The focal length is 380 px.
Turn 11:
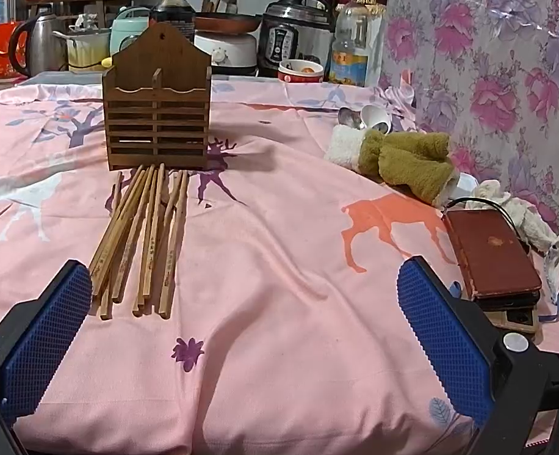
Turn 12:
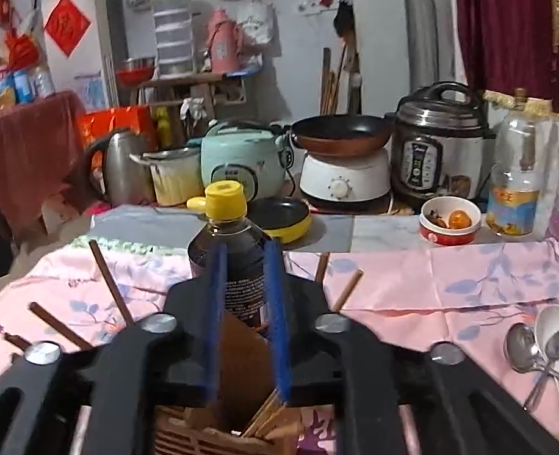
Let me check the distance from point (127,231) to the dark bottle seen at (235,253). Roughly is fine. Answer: 59 centimetres
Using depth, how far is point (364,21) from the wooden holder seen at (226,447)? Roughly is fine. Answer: 219 centimetres
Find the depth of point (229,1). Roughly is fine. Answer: 207 centimetres
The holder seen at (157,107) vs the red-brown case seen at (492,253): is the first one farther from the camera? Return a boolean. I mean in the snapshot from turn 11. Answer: true
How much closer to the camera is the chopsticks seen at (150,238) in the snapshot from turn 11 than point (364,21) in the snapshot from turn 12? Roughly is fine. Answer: 154 centimetres
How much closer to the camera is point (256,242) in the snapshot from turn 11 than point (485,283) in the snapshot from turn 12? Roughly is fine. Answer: 15 centimetres
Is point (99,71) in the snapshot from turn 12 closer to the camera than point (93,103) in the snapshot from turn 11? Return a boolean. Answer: false
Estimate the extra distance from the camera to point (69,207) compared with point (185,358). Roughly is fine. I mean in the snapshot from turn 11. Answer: 13 centimetres
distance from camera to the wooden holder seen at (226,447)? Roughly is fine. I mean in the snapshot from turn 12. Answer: 26 centimetres
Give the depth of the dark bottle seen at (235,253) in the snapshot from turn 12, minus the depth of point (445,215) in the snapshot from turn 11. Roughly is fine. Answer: -12 centimetres
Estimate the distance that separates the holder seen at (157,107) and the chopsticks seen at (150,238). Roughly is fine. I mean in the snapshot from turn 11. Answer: 19 centimetres
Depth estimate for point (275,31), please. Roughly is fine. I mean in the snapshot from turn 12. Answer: 216 centimetres
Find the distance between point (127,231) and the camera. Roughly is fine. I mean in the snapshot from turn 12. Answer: 81 centimetres
